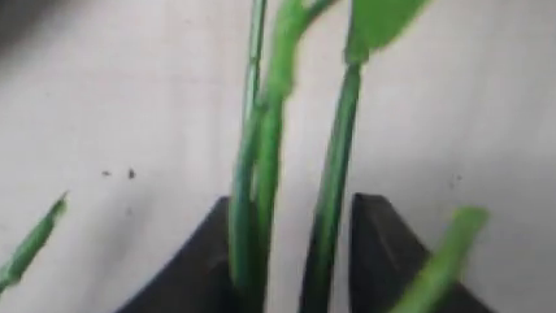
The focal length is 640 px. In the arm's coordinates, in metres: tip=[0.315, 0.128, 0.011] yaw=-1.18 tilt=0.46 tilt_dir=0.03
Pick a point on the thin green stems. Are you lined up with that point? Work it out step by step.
Thin green stems: at (326, 178)
Where the gripper would land: (275, 214)
Gap right in the image ≈ 0.012 m
Gap up in the image ≈ 0.009 m
Image right, in the arm's axes = (cos(yaw), sin(yaw)) = (cos(-1.18), sin(-1.18)) = (0.381, -0.925)
Image up, in the arm's axes = (-sin(yaw), cos(yaw)) = (0.925, 0.381)
Move = gap right × image right + gap up × image up = 0.012 × (0.381, -0.925) + 0.009 × (0.925, 0.381) = (0.013, -0.008) m
Target = tip + move = (0.315, 0.128) + (0.013, -0.008) = (0.328, 0.120) m
Distance to move = √(0.013² + (-0.008)²) = 0.015 m
Lined up (within 0.02 m)? 0.015 < 0.02, so yes
